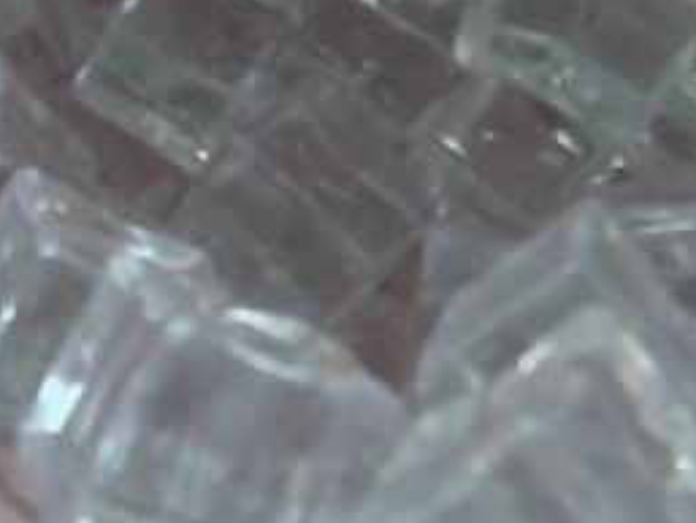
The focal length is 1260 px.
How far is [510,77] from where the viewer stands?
0.157 metres

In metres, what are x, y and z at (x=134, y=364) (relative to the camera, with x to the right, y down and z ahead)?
(-0.018, 0.008, 0.104)

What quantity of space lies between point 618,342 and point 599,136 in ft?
0.179

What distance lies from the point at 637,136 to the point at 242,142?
0.159 feet

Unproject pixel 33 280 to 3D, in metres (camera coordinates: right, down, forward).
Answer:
(-0.029, 0.002, 0.115)

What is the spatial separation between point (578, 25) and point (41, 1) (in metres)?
0.066

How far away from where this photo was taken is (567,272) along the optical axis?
4.59 inches

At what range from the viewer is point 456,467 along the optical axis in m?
0.096

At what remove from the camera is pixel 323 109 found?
0.159 meters

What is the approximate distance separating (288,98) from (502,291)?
51 mm

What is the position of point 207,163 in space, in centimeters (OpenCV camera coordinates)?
(-1.8, -1.2, 15.7)

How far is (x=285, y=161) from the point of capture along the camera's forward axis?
157 millimetres

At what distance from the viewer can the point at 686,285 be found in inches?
4.95

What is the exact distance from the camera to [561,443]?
0.096m

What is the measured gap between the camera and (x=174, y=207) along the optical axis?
155 mm

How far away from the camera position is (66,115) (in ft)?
0.504
